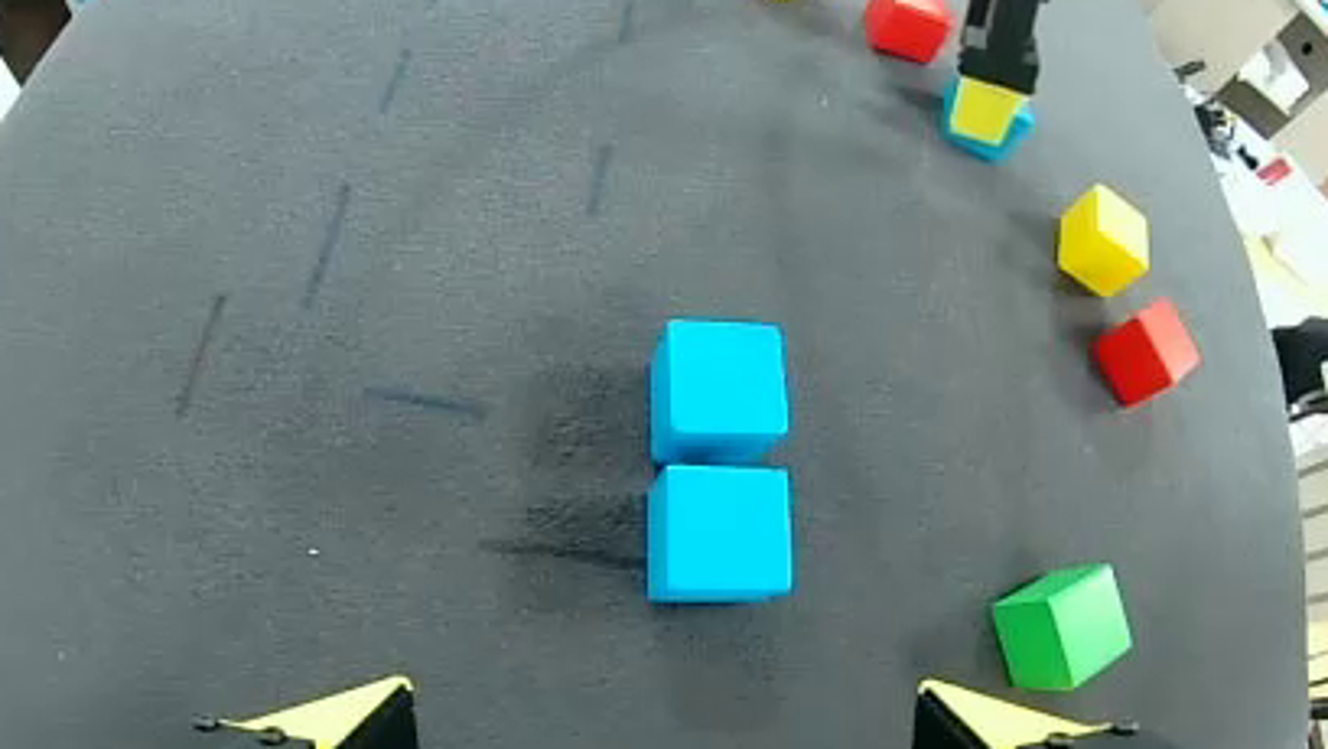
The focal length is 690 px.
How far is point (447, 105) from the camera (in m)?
0.217
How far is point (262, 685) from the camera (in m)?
0.154
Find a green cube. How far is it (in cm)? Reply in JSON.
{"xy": [1062, 623], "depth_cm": 16.8}
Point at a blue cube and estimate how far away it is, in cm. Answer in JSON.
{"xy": [714, 516], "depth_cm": 16.1}
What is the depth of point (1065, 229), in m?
0.248
